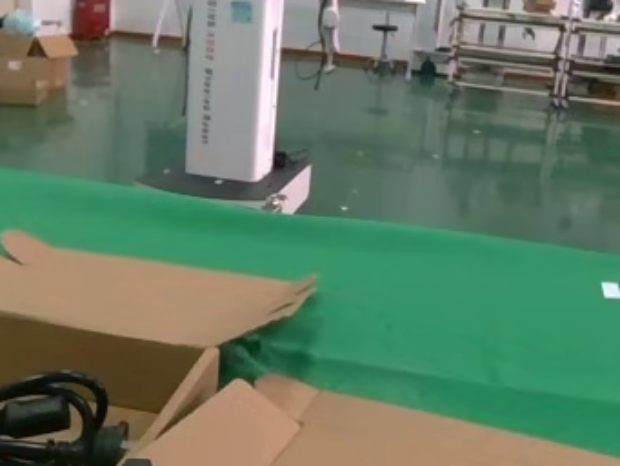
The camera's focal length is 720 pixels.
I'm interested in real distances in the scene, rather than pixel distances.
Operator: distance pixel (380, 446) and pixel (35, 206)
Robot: About 21.2 inches.
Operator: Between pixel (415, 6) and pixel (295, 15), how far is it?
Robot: About 47.6 inches.
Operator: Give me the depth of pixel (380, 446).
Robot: About 17.0 inches.
